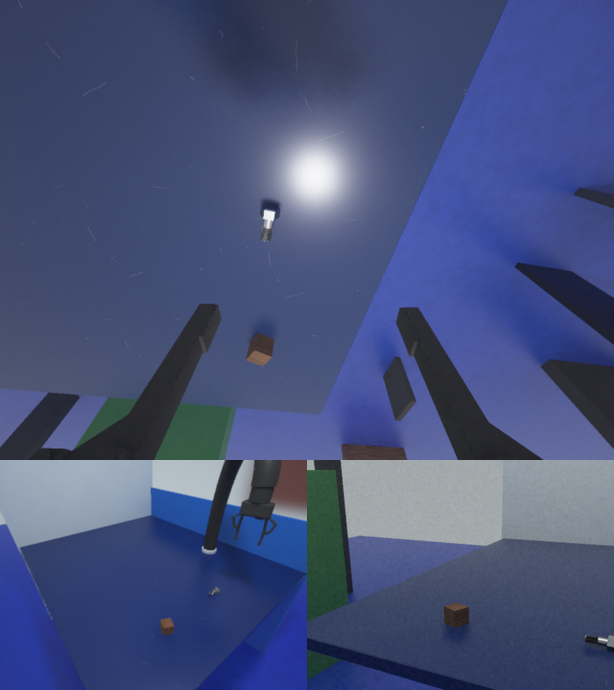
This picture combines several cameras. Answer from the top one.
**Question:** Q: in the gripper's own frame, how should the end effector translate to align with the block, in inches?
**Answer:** 3.8 left and 13.6 down

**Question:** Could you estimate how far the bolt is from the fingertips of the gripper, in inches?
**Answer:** 9.2

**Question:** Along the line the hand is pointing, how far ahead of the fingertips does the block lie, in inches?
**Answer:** 8.7

